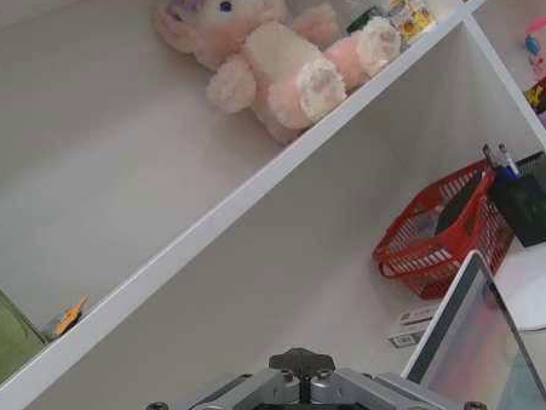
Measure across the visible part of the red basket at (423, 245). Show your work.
Actual span: about 20.4 cm
Opposite edges: (379, 266), (498, 210)
Span in the image = sqrt((498 - 379)^2 + (266 - 210)^2) = 132 px
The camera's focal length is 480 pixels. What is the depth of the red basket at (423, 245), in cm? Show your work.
Depth = focal length * actual span / span in the image = 480 * 20.4 / 132 = 74.2 cm
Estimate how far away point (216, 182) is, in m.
0.68
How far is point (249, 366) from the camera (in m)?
0.64
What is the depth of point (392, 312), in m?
0.81
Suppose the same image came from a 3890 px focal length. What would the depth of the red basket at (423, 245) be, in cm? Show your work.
Depth = focal length * actual span / span in the image = 3890 * 20.4 / 132 = 601.2 cm
